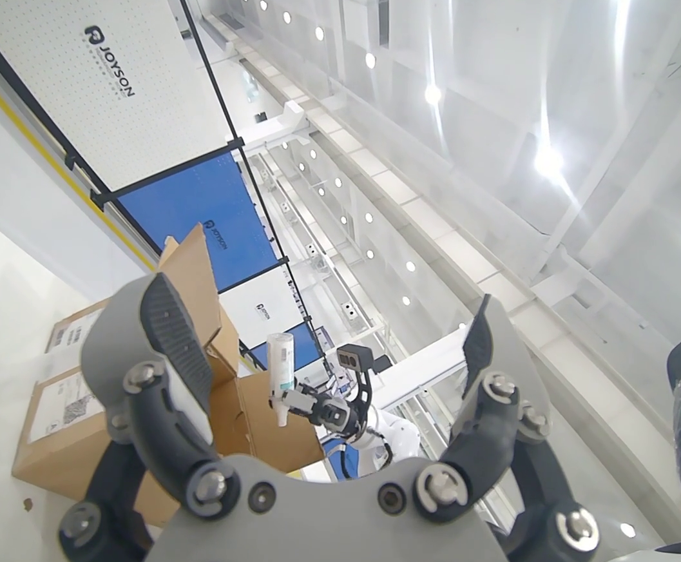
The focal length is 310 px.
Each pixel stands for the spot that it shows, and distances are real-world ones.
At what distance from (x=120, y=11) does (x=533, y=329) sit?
18.462ft

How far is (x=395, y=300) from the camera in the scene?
7.403 metres

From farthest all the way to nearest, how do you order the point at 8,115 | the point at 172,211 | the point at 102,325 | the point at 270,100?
1. the point at 270,100
2. the point at 172,211
3. the point at 8,115
4. the point at 102,325

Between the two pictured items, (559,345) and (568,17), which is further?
(559,345)

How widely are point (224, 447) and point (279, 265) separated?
319.3cm

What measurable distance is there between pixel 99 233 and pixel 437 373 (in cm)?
499.2

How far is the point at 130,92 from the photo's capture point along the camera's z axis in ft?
6.026

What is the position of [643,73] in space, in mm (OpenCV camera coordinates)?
(2877, -1971, 2693)

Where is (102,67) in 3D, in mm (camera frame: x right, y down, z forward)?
(-1430, -1282, 1680)

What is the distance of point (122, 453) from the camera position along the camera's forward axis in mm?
76

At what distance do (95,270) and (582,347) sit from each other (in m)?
5.794

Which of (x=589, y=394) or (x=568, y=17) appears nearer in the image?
(x=568, y=17)

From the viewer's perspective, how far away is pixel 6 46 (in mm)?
1402

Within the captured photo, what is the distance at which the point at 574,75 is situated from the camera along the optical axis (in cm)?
323.0

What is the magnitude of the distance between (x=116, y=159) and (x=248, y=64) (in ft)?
25.605

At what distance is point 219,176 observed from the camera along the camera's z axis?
2.521 meters

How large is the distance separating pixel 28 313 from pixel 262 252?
10.063 feet

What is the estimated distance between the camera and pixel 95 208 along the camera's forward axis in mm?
2102

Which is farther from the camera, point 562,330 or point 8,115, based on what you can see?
point 562,330

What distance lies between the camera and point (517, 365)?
0.092 meters

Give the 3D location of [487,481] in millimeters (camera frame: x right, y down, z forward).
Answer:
(31, 42, 64)

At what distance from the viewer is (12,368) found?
1.092ft

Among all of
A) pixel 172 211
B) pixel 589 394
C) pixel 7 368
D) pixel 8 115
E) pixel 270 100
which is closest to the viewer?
pixel 7 368
